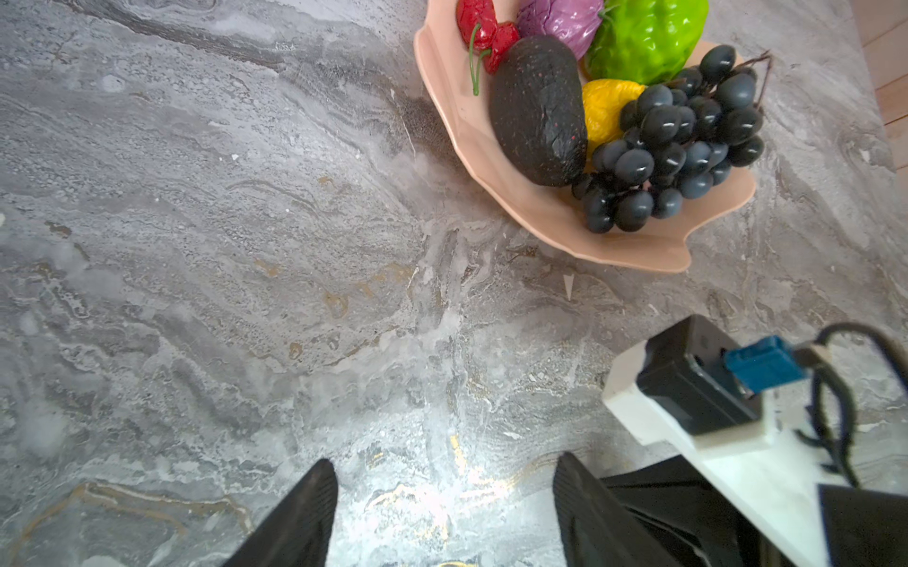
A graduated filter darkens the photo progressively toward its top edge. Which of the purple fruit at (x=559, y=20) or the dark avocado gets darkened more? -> the purple fruit
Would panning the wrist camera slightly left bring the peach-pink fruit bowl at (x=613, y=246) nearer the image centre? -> no
